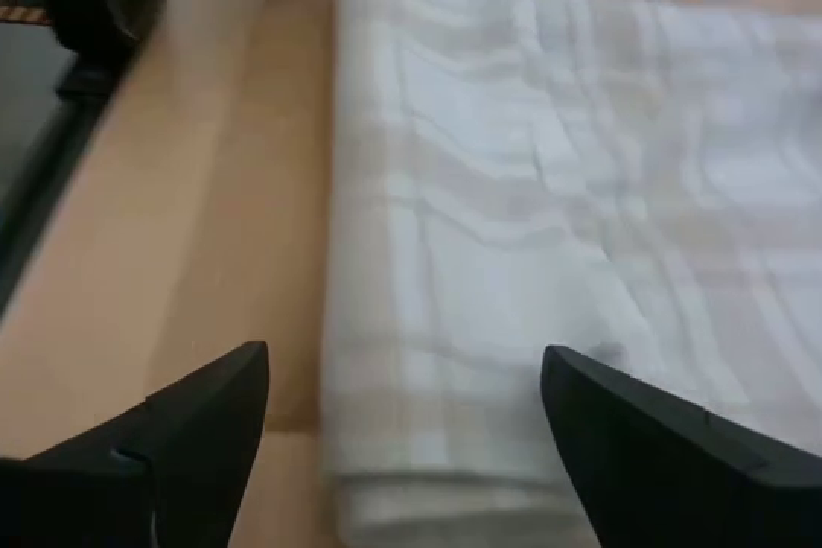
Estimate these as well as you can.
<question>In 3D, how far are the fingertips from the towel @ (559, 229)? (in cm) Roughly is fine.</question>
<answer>7</answer>
